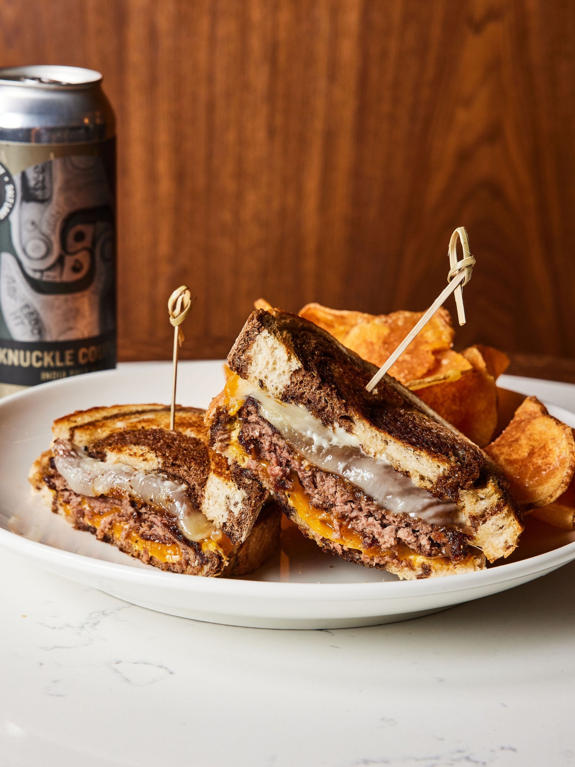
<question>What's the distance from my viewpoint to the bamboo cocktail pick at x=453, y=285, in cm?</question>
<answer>50.0 cm</answer>
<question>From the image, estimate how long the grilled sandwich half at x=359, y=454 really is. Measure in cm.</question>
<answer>12.8 cm</answer>
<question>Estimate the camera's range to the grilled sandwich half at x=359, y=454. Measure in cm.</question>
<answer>51.1 cm</answer>
